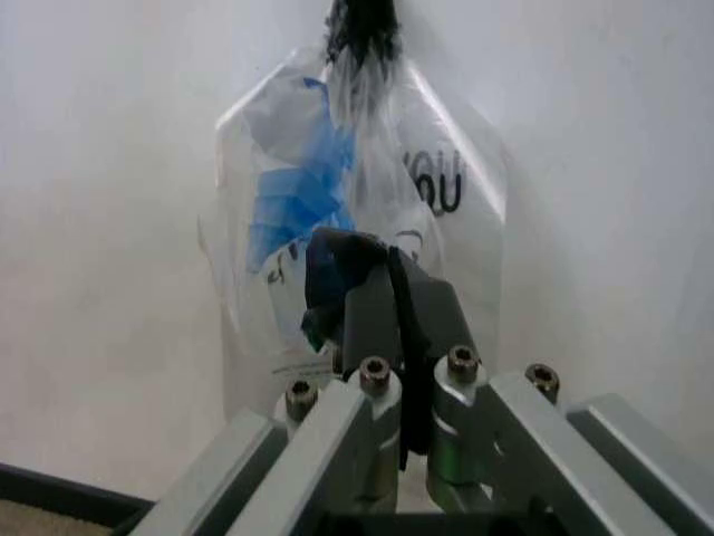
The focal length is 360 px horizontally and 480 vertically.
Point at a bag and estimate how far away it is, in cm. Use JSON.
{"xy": [360, 114], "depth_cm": 39.1}
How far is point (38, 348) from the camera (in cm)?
56.3
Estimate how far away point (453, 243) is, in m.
0.372
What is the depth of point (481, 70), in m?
0.402
